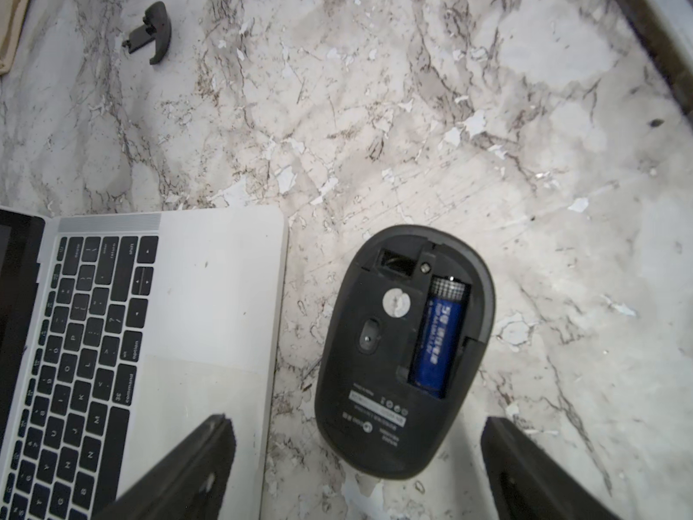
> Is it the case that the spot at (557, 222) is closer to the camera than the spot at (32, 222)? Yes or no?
Yes.
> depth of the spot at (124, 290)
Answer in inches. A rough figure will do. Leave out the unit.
8
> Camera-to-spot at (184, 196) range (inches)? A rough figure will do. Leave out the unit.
8
